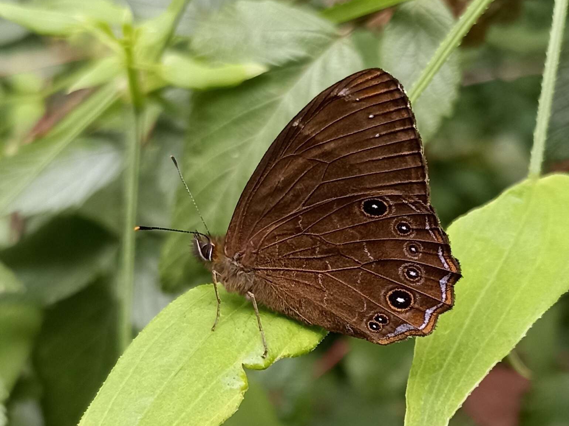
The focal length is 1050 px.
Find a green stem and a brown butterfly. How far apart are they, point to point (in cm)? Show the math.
Green stem: at (553, 57), depth ≈ 13.2 cm
Brown butterfly: at (342, 220), depth ≈ 13.9 cm
Difference in the image plane ≈ 3.4 cm
Depth difference = 13.9 − 13.2 = 0.7 cm
Straight-line distance = √(difference in the image plane² + depth difference²) = √(3.4² + 0.7²) = 3.5 cm
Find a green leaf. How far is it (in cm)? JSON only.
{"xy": [496, 301], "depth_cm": 11.6}
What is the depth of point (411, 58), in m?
0.151
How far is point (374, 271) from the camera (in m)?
0.139
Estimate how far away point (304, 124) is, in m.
0.135
